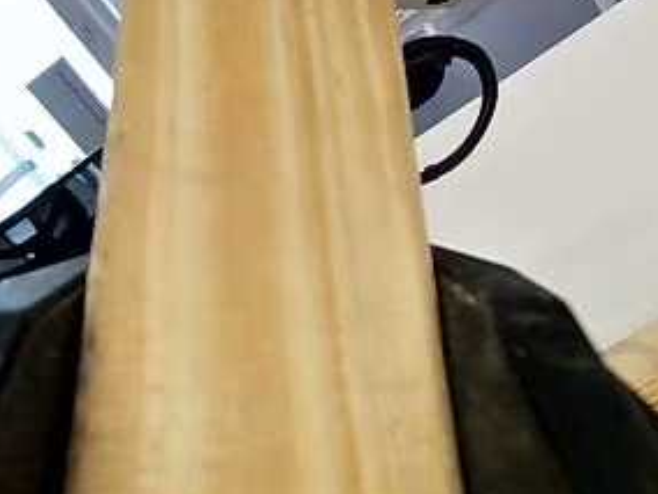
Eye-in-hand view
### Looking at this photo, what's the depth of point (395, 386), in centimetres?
Relative to the camera, point (395, 386) sits at a depth of 7.5 centimetres.

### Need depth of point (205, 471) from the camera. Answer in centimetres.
Point (205, 471) lies at roughly 7.0 centimetres from the camera.

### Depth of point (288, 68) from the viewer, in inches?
Along the camera's viewing axis, point (288, 68) is 3.4 inches out.

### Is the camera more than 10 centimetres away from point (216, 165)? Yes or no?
no

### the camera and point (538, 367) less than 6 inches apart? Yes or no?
yes

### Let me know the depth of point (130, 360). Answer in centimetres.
Measured from the camera, point (130, 360) is 7.3 centimetres away.

